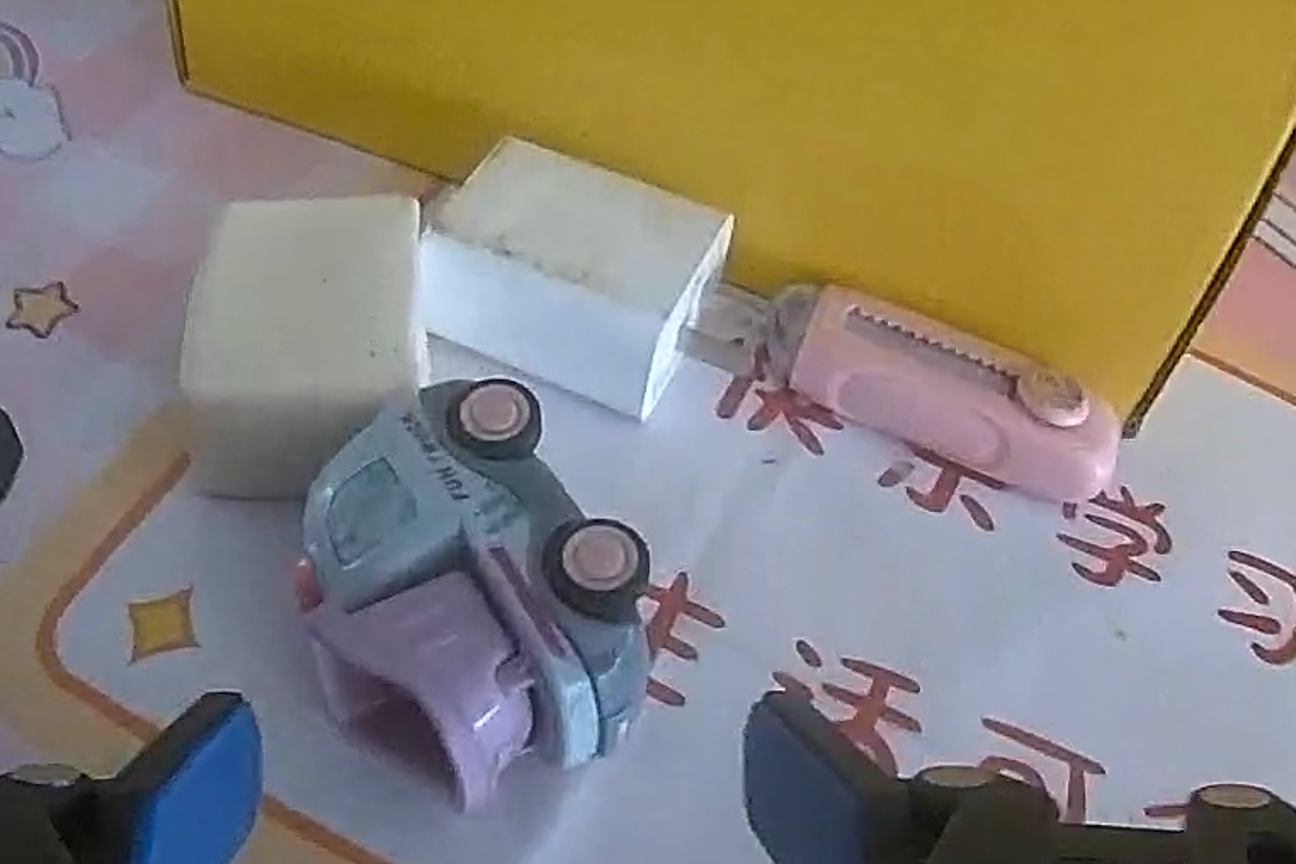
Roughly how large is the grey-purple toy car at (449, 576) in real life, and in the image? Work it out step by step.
True span ≈ 5.9 cm
Opposite edges: (349, 443), (589, 761)
Span in the image = √((589 − 349)² + (761 − 443)²) = 398 px
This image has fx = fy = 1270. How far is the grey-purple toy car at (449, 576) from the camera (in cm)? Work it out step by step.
Depth = focal length × true span ÷ span in the image = 1270 × 5.9 ÷ 398 = 18.8 cm
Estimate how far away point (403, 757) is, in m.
0.195
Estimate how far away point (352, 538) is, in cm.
18.3
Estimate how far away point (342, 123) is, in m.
0.286
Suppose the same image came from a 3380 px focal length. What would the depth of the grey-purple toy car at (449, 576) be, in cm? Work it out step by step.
Depth = focal length × true span ÷ span in the image = 3380 × 5.9 ÷ 398 = 50.1 cm
